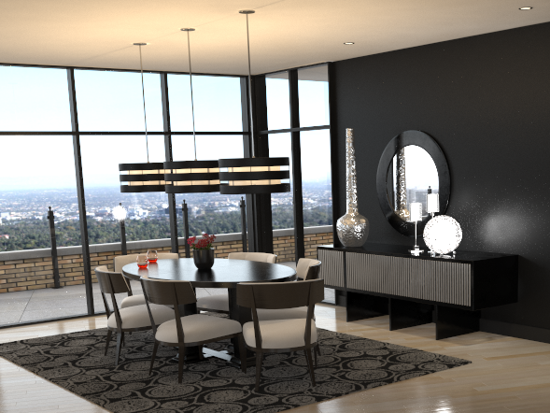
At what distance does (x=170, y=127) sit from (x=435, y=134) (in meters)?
3.38

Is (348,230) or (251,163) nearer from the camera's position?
(251,163)

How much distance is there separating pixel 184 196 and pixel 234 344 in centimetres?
377

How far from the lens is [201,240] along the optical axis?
23.2 feet

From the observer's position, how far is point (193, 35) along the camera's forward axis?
7.40 meters

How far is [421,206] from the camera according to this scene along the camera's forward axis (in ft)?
27.2

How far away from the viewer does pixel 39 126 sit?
9237 millimetres

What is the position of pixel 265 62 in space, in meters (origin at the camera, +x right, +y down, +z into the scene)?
(-0.09, -1.55, 9.34)

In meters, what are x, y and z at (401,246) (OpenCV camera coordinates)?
(1.31, 0.40, 8.47)

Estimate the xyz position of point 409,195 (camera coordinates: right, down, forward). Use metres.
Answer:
(1.37, -0.11, 8.44)

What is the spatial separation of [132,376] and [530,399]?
121 inches

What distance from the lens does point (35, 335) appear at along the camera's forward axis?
8.47m

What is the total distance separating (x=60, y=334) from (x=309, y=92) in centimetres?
389

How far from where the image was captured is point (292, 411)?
17.6 feet

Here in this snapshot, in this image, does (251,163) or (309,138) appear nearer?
(251,163)

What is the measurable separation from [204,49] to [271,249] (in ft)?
10.2

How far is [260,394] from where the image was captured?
5.77m

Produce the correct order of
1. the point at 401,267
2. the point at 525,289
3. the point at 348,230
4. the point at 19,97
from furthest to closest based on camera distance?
1. the point at 19,97
2. the point at 348,230
3. the point at 401,267
4. the point at 525,289

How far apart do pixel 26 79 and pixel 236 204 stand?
2843 millimetres

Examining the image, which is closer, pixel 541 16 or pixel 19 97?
pixel 541 16

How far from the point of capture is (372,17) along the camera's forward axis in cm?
667

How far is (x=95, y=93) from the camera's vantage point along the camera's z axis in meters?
9.58

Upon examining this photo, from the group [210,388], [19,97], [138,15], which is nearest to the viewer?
[210,388]
